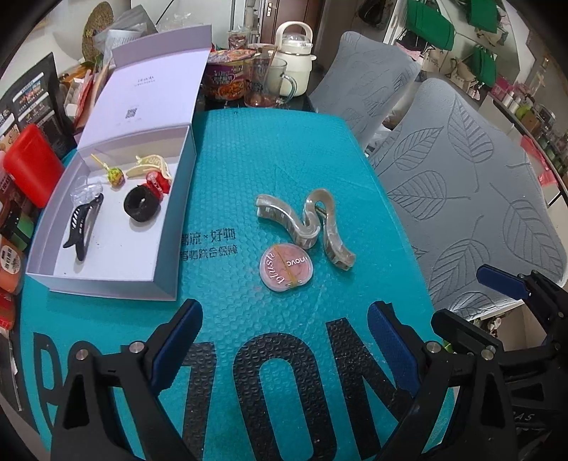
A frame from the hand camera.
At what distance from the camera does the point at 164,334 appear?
It's roughly 0.077 meters from the lens.

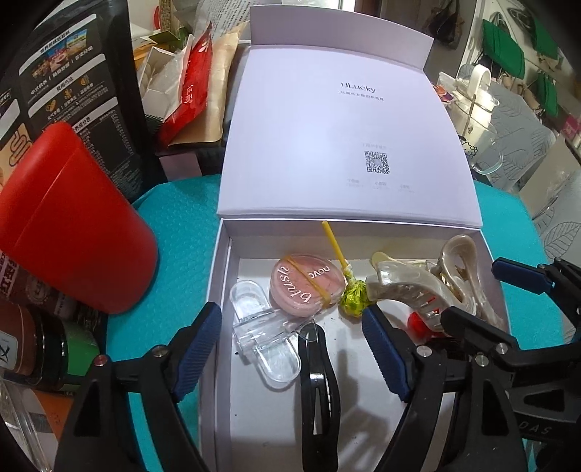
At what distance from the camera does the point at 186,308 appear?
It's roughly 0.164 meters from the lens.

